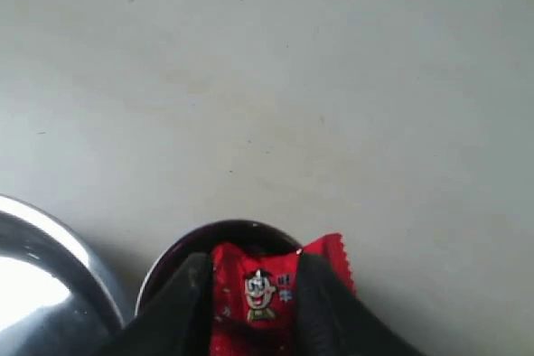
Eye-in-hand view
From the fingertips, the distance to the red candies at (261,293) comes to 10 millimetres.
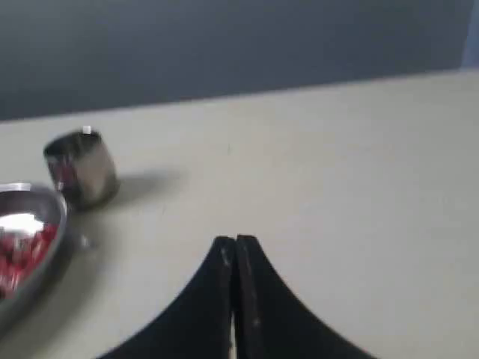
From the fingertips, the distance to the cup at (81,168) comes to 365 millimetres.
